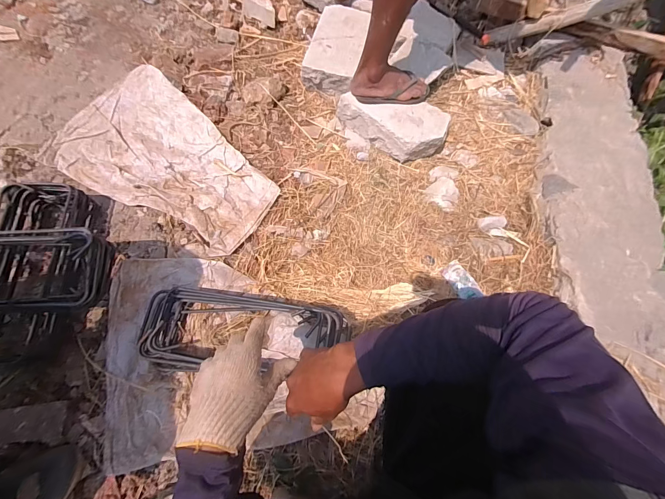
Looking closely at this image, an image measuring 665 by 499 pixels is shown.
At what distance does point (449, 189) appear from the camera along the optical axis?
95.8cm

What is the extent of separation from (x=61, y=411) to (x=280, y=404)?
0.495 meters

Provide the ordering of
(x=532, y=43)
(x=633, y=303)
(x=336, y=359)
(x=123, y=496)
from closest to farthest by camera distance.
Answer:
(x=336, y=359)
(x=123, y=496)
(x=633, y=303)
(x=532, y=43)

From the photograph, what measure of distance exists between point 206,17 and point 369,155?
34.42 inches

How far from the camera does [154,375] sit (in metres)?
0.749

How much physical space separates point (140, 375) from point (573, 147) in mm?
1408

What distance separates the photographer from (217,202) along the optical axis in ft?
2.900

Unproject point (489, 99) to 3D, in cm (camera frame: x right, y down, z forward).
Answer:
(57.5, -54.9, 117.4)

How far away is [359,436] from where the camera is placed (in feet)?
2.150

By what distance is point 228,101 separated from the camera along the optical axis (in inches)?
41.13

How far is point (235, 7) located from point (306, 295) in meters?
1.201

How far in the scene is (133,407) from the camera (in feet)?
2.338

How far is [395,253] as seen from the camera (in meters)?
0.832

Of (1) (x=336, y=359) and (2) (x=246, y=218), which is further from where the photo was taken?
(2) (x=246, y=218)

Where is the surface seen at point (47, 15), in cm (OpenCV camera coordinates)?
(-105.8, -86.8, 118.5)

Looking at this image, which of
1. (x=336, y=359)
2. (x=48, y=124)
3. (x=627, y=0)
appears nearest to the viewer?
(x=336, y=359)

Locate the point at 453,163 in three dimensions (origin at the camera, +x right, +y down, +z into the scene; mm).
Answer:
(395, -281, 1048)

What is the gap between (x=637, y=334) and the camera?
0.815 meters

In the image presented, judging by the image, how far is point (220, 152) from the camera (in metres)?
0.949

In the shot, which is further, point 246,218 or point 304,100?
point 304,100

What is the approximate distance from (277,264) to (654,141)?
5.651 feet

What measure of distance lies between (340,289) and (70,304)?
1.852 feet
